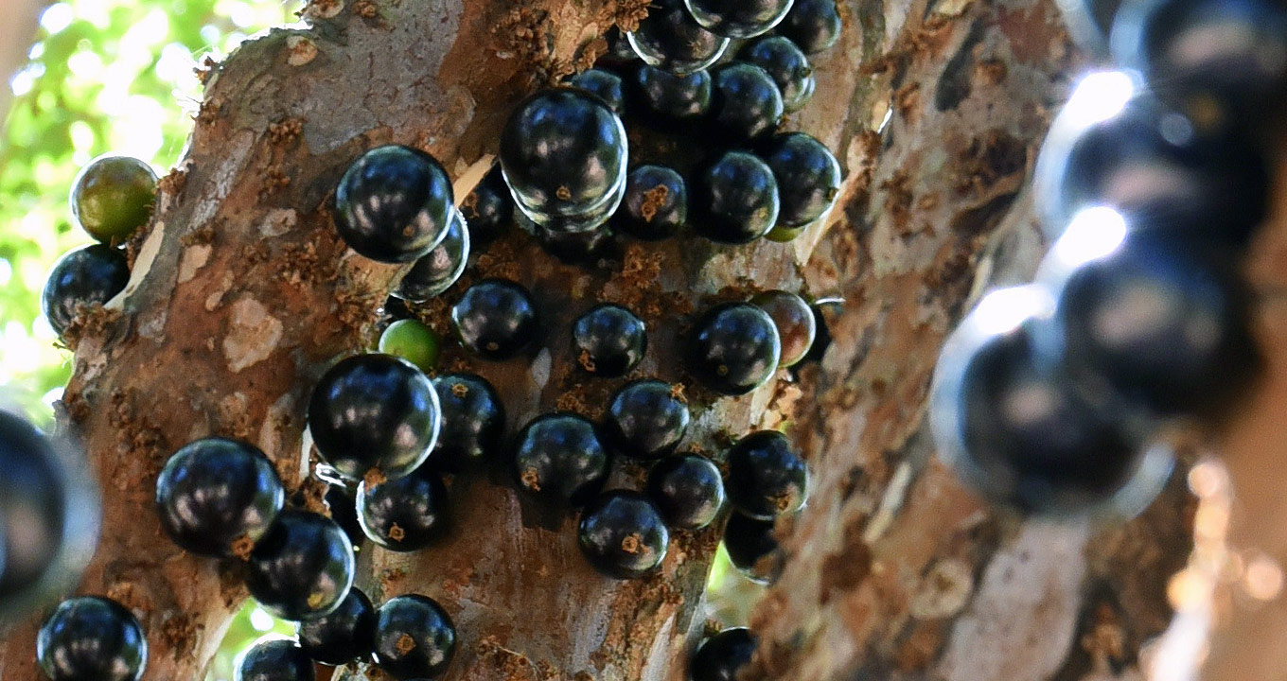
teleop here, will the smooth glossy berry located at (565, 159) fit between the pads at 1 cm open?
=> no
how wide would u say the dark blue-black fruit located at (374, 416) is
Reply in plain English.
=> About 2.3 cm.
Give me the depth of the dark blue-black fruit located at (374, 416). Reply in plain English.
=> 33.7 cm, roughly.
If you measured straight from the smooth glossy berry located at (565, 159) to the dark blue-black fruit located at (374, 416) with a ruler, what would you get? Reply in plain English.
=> Around 6.0 cm.
